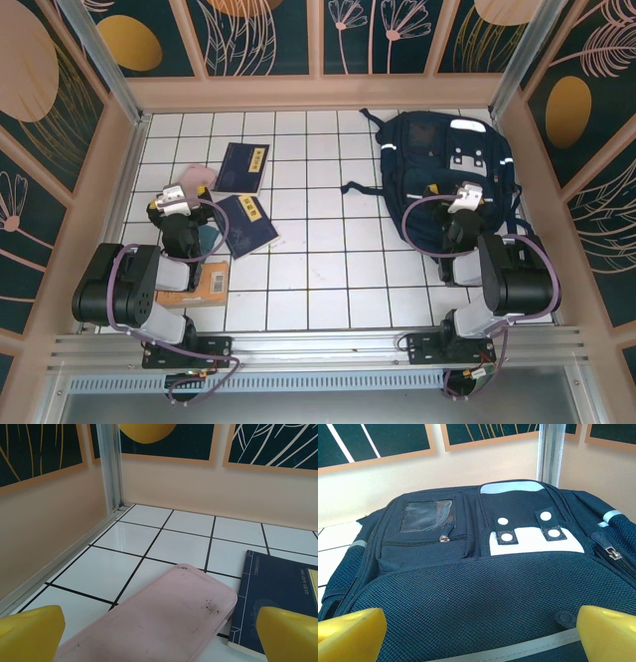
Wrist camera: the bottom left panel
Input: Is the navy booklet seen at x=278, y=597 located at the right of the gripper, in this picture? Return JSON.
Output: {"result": true}
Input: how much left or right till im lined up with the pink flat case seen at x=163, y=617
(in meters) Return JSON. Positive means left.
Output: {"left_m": -0.004}
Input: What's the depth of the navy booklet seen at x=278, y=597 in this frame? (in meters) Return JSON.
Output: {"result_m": 0.239}
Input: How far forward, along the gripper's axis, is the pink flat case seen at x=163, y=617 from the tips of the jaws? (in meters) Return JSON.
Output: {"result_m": 0.071}
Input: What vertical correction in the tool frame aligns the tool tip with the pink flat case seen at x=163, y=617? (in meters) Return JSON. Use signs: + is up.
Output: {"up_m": -0.078}
